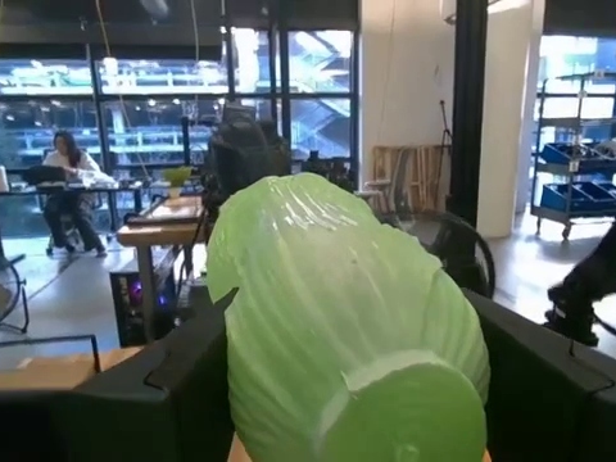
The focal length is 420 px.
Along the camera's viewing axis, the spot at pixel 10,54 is 164.3 in out.
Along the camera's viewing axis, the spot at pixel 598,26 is 175.2 in out.
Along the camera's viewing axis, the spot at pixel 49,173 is 153.9 in out.
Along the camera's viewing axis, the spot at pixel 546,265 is 142.2 in out.
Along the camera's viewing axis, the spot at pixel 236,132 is 19.0 in out.
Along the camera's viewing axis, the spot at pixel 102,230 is 159.5 in out.
